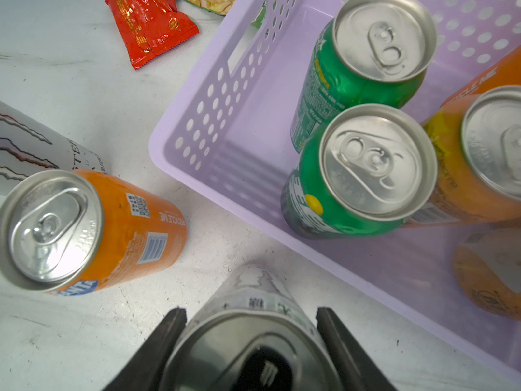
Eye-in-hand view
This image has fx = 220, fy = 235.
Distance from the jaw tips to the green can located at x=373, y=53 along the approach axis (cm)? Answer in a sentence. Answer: The approach depth from the fingertips to the green can located at x=373, y=53 is about 7.6 cm.
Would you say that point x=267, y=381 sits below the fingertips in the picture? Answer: Yes.
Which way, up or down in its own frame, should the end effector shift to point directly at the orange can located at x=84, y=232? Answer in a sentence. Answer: To aim directly at the orange can located at x=84, y=232, the end effector must shift, in its own frame, up.
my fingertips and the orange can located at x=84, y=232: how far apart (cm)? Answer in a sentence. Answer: The orange can located at x=84, y=232 is located 8.8 cm from the end effector's fingertips.
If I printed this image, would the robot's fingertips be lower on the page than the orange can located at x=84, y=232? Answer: Yes.
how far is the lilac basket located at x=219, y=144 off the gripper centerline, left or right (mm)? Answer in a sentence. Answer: The off-center distance of the lilac basket located at x=219, y=144 from the gripper centerline is 36 mm left.
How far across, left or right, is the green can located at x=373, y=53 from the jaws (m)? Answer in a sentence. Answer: The left/right displacement of the green can located at x=373, y=53 relative to the tool tip is 0.065 m right.
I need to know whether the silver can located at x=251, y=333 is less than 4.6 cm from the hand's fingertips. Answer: Yes
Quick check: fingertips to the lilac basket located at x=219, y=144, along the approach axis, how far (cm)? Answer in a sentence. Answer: Along the tool axis, the lilac basket located at x=219, y=144 sits beyond the tool tip by 16.3 cm.
